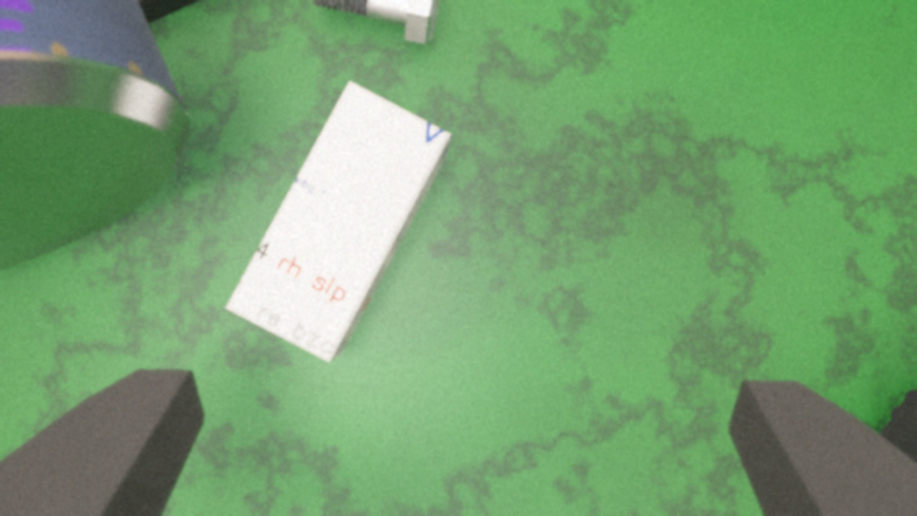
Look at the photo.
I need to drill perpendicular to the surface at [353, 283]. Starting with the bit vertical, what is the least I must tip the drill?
Approx. 0°.
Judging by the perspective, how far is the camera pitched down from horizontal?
Approx. 86°.
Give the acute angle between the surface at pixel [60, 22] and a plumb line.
Approx. 29°.
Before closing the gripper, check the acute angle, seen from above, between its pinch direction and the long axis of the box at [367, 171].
Approx. 63°.
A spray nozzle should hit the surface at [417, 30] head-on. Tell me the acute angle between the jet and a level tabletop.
Approx. 30°.
